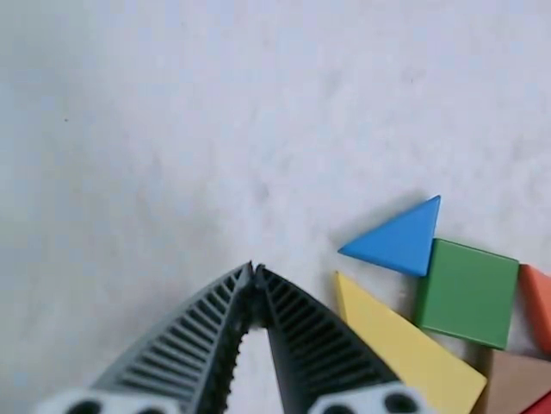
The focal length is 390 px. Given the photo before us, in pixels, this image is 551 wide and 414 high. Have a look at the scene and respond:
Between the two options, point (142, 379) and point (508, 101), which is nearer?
point (142, 379)

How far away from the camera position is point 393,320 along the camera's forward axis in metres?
0.137

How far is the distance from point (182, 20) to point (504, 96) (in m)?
0.137

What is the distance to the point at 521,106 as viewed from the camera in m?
0.161

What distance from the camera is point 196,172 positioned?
0.153 m

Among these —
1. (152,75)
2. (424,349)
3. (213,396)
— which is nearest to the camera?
(213,396)

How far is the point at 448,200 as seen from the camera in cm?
15.4

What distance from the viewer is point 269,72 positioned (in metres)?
0.160

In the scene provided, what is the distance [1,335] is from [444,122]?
18.9 centimetres

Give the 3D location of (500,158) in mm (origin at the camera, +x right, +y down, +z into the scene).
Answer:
(91, -20, 157)

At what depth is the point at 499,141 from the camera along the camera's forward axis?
6.23 inches

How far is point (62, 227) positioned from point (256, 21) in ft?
0.371

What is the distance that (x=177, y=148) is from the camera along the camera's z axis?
0.154 m

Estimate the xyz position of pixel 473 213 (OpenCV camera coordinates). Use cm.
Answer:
(7.8, 0.2, 15.3)

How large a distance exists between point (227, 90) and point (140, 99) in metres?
0.035

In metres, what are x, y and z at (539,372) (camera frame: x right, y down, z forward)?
(0.093, 0.058, 0.136)

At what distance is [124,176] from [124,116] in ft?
0.080

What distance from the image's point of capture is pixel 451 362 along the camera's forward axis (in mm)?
135

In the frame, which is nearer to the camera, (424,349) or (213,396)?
(213,396)

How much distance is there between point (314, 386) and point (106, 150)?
11.9 cm

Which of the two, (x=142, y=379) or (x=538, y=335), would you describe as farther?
(x=538, y=335)

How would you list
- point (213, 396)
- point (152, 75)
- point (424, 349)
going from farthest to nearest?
point (152, 75), point (424, 349), point (213, 396)

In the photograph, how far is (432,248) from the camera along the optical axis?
0.480 feet
